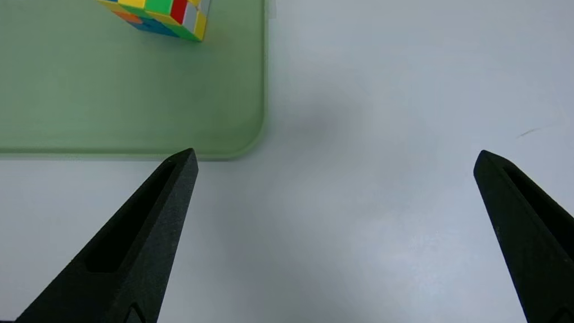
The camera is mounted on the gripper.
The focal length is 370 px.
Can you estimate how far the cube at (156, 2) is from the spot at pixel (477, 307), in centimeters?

roughly 32.0 cm

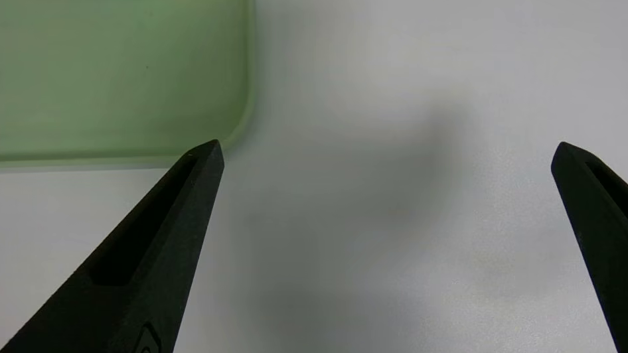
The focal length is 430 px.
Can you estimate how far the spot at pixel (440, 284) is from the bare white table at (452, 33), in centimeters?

roughly 12.2 cm

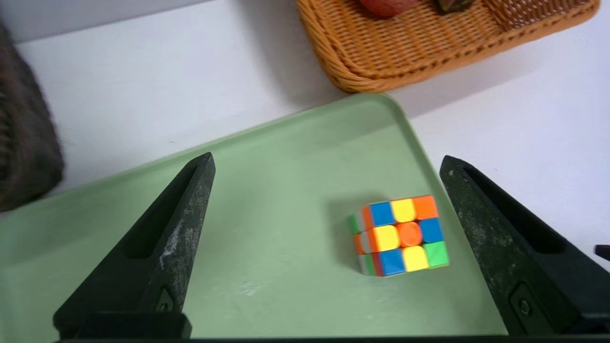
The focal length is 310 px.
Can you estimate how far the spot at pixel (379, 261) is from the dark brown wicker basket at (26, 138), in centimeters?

roughly 24.7 cm

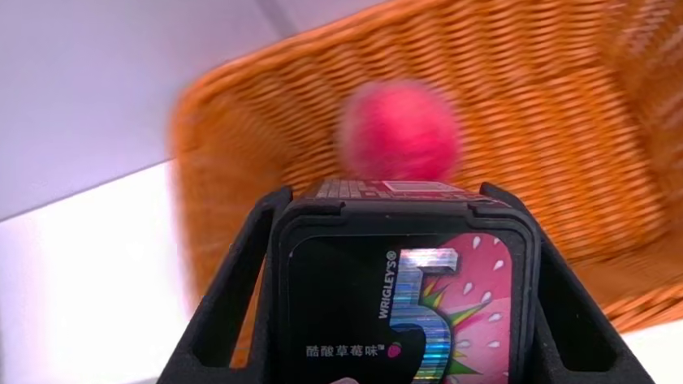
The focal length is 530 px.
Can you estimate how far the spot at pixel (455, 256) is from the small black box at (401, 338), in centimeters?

roughly 1.5 cm

